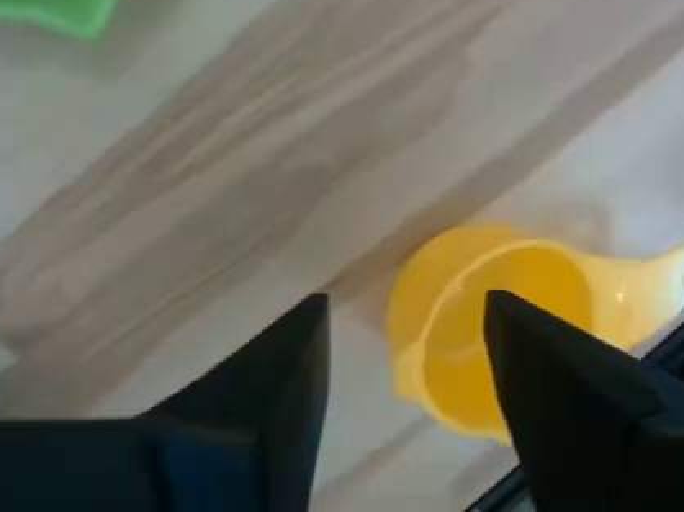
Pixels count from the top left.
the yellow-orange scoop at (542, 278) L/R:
right
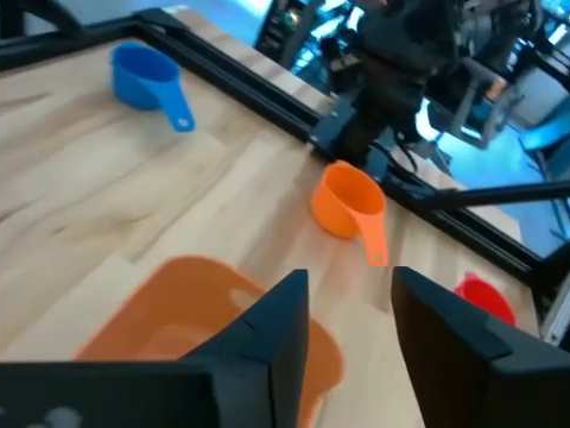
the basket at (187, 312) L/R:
left
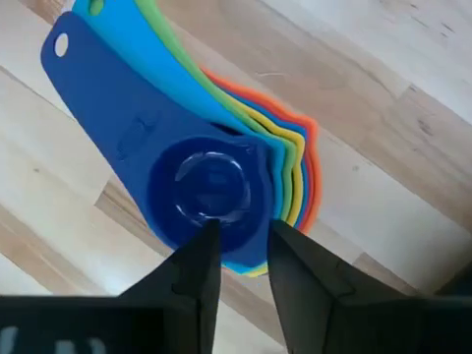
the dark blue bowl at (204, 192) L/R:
left
